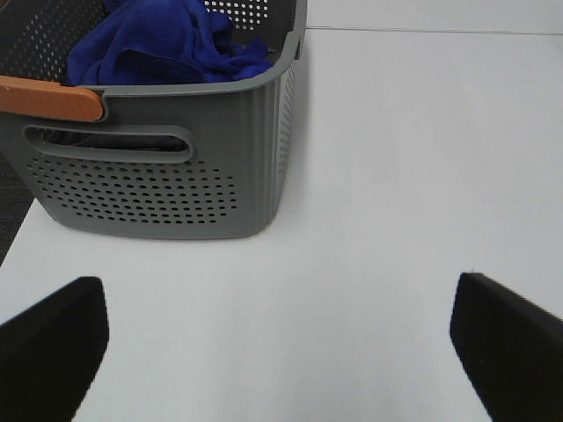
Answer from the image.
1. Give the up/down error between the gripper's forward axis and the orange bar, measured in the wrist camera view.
Up by 30mm
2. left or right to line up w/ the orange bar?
Left
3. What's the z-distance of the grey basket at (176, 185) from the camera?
Around 353mm
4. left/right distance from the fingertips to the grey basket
Left by 81mm
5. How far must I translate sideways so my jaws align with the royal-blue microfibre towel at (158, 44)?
Left by 129mm
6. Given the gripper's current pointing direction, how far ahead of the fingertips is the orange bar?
Around 177mm
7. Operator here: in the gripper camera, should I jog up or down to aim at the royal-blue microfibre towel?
Up
